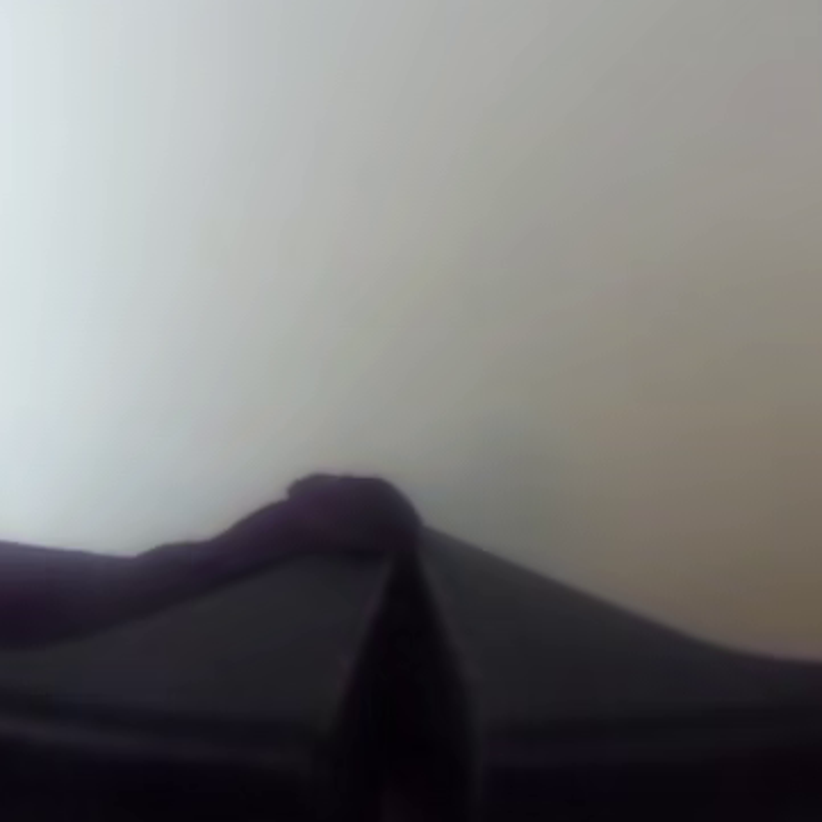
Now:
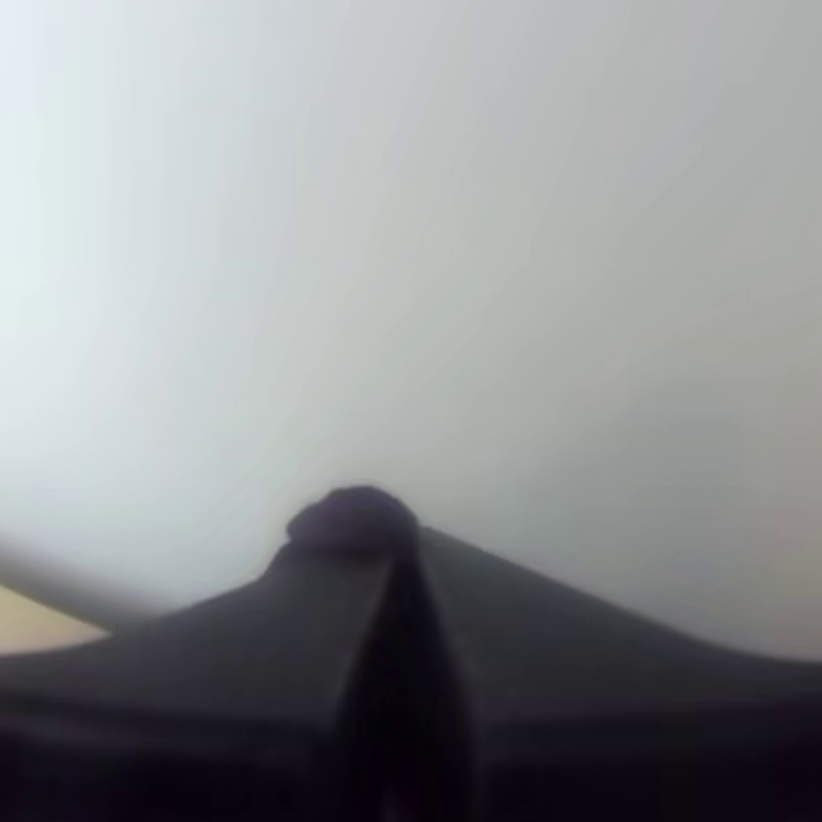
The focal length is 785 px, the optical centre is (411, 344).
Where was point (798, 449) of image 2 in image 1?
[547, 540]
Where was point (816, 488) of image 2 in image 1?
[566, 571]
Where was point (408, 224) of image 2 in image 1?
[213, 353]
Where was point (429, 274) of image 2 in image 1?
[230, 394]
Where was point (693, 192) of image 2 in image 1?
[452, 333]
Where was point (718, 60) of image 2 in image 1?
[478, 223]
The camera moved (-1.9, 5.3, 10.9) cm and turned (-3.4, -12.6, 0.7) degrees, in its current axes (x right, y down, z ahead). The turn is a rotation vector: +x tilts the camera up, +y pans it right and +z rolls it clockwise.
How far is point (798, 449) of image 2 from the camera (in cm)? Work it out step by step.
In image 1: (547, 540)
Lens distortion: too large to triangulate
Depth ≈ 52.0 cm
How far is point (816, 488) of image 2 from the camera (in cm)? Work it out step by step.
In image 1: (566, 571)
Lens distortion: too large to triangulate
Depth ≈ 52.6 cm
